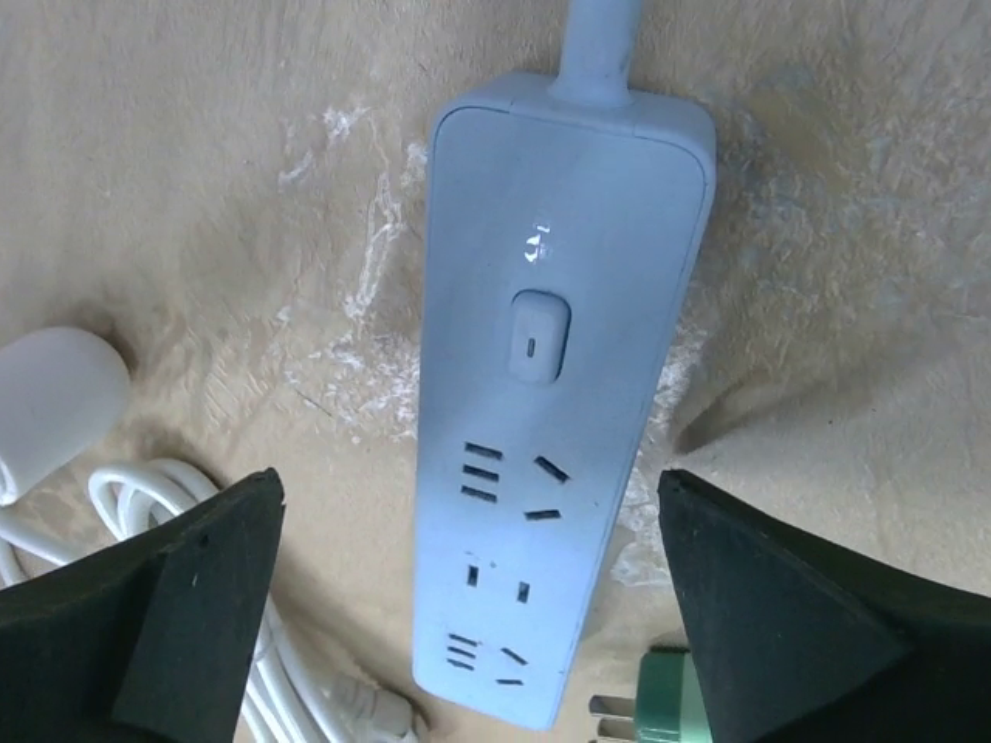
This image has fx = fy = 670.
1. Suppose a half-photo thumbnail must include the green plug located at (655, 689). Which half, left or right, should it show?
Right.
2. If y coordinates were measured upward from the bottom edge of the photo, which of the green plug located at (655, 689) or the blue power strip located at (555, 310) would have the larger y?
The blue power strip.
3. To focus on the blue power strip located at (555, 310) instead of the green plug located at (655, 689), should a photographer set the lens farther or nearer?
Nearer.
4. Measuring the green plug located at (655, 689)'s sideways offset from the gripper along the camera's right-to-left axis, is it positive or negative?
Negative.
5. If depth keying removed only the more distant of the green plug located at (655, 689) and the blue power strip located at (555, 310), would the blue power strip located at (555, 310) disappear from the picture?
No.
